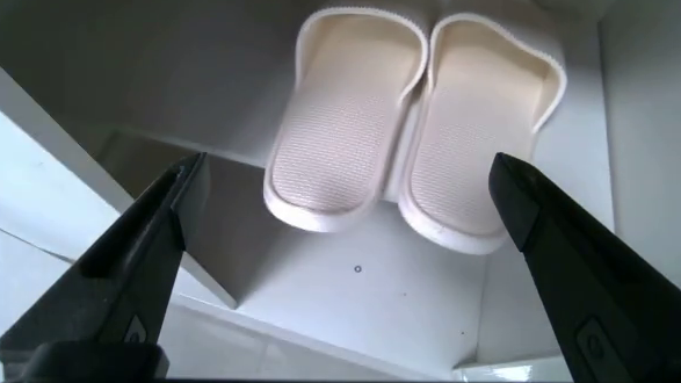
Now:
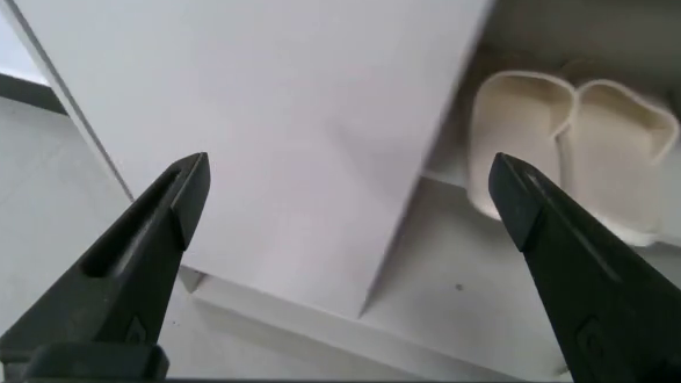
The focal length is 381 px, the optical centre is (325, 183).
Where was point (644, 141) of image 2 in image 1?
[534, 93]
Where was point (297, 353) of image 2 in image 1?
[201, 337]
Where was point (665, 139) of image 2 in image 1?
[553, 94]
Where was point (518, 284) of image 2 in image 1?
[428, 265]
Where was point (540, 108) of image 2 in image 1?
[396, 55]
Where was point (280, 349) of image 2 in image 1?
[183, 333]
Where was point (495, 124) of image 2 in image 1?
[329, 82]
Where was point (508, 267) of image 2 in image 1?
[421, 244]
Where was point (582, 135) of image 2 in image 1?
[443, 92]
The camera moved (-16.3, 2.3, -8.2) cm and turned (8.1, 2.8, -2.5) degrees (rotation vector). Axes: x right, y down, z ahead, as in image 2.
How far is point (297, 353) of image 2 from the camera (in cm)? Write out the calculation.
Match in image 1: (201, 337)
Lens distortion: small
With the camera's turn undone = (201, 337) rotated by (-8.1, -2.8, 2.5) degrees = (162, 401)
Parallax in x = 162 - 297 = -135 px
Pixels from centre = 162 - 325 = -163 px
Depth = (focal length * move right - pixels from centre * move ahead) / parallax = (381 * (-16.3) - (-163) * (-8.2)) / (-135) = (-6210.3 - 1336.6) / (-135) = -7546.9 / (-135) = 55.9 cm
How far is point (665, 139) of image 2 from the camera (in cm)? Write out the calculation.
Match in image 1: (553, 94)
Lens distortion: small
With the camera's turn undone = (553, 94) rotated by (-8.1, -2.8, 2.5) degrees = (526, 160)
Parallax in x = 526 - 665 = -139 px
Pixels from centre = 526 - 325 = 201 px
Depth = (focal length * move right - pixels from centre * move ahead) / parallax = (381 * (-16.3) - 201 * (-8.2)) / (-139) = (-6210.3 - (-1648.2)) / (-139) = -4562.1 / (-139) = 32.8 cm
